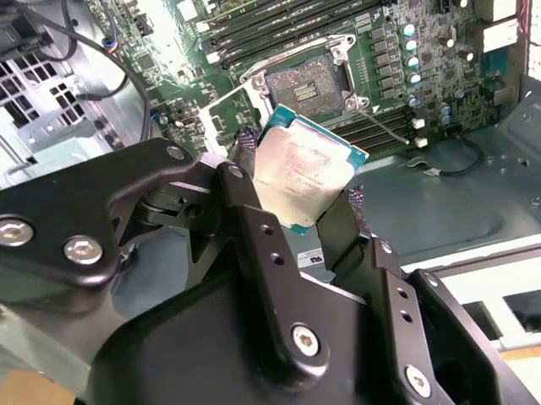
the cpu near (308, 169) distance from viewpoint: 14 centimeters.
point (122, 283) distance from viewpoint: 33 centimeters.
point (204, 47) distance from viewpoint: 27 centimeters.
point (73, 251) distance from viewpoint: 6 centimeters.
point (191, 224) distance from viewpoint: 11 centimeters.
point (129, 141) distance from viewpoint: 35 centimeters.
